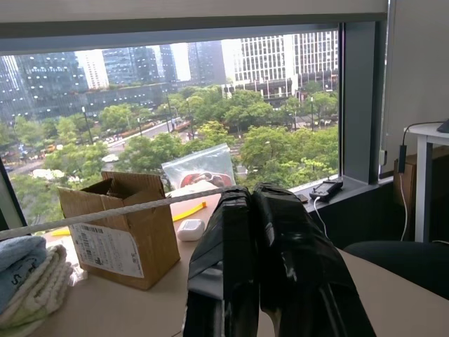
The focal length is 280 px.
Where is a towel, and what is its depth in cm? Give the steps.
Pixel: (39, 296)
Edges: (22, 285), (55, 309)
Size in the image = √((55 − 22)² + (309 − 285)²) = 41 px
Actual size ≈ 4.6 cm
Distance = focal length × actual size ÷ size in the image = 280 × 4.6 ÷ 41 = 31.4 cm
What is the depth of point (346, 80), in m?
0.977
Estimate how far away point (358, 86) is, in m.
0.948
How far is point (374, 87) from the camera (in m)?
0.902
